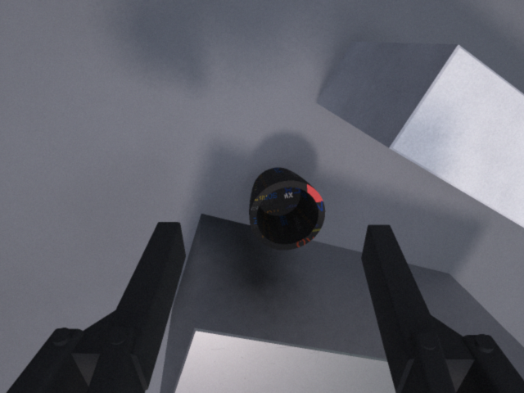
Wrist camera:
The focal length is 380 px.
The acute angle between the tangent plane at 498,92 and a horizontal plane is 0°.
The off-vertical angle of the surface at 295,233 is 5°.
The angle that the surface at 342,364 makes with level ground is 0°.
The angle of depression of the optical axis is 66°.
